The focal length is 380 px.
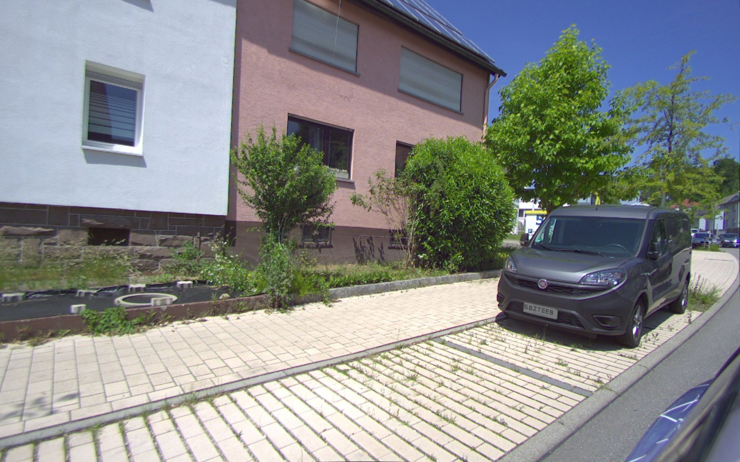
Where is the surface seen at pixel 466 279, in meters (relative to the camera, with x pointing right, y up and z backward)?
(2.32, -1.17, -8.77)

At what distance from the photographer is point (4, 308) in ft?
16.1

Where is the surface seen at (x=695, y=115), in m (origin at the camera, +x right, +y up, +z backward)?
(7.33, 2.37, -8.47)

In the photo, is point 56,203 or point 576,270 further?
point 56,203

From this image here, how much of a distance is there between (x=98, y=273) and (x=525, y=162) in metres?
11.9

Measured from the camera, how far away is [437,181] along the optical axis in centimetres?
890

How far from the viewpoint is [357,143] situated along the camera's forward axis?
33.7 ft

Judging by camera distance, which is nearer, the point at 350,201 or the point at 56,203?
the point at 56,203

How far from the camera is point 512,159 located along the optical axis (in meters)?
12.8

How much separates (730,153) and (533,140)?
627 cm

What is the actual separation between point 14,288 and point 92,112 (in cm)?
315

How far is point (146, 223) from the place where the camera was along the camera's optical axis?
23.6ft

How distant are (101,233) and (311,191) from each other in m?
3.91

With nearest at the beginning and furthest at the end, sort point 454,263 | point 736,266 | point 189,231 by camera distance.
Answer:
point 189,231, point 454,263, point 736,266

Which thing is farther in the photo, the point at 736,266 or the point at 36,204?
the point at 736,266

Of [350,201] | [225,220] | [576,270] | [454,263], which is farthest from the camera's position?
[350,201]

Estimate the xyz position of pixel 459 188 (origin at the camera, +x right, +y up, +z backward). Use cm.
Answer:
(221, 85, -891)

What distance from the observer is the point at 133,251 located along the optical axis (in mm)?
7070

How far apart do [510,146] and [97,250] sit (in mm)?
11483

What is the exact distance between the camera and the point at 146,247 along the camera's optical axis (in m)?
7.18

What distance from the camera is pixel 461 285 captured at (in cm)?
815

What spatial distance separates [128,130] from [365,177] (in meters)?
5.54

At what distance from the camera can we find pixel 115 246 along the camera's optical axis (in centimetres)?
676
